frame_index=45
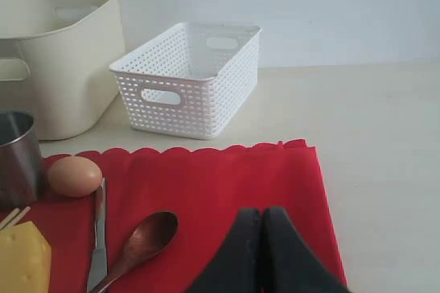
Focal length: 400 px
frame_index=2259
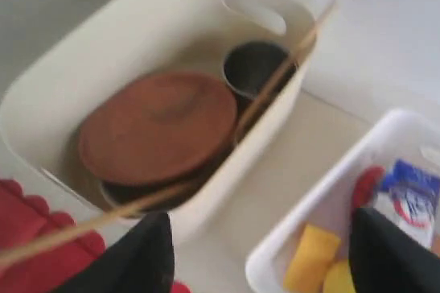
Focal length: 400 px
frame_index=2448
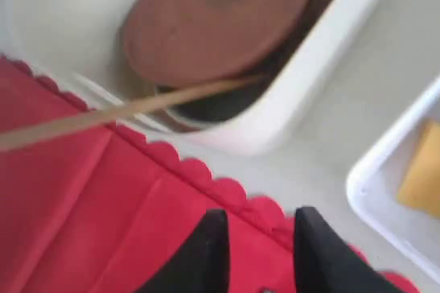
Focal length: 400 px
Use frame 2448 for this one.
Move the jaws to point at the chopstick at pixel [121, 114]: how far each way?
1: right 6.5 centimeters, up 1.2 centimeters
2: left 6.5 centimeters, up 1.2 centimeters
2
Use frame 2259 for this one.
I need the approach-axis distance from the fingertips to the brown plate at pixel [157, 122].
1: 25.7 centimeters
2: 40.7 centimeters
1
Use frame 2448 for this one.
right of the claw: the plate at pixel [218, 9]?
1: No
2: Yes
1
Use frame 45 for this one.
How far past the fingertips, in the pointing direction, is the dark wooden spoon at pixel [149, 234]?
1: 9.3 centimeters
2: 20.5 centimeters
2
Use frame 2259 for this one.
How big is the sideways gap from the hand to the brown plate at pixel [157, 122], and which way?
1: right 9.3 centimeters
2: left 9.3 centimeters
2
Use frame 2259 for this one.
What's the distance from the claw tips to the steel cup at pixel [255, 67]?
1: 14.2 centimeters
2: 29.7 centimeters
2
